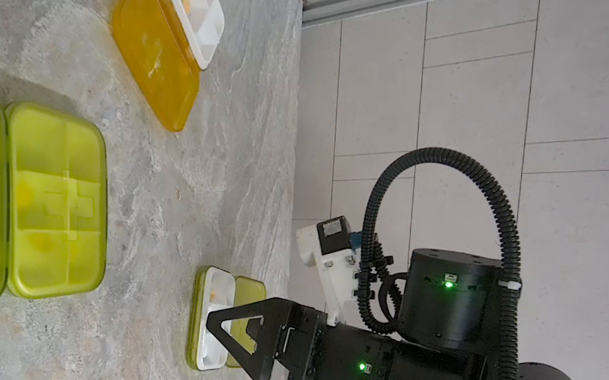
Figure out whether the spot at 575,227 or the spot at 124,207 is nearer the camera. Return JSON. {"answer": "spot at 124,207"}
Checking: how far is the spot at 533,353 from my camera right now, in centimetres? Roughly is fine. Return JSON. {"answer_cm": 62}
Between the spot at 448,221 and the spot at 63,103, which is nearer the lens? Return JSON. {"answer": "spot at 63,103"}
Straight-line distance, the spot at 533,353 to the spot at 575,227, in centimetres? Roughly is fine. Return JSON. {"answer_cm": 16}
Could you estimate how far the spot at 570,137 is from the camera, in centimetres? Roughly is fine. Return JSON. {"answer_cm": 63}
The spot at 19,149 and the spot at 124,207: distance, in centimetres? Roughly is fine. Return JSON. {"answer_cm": 10}
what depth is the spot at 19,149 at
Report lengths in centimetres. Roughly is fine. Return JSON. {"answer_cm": 18}
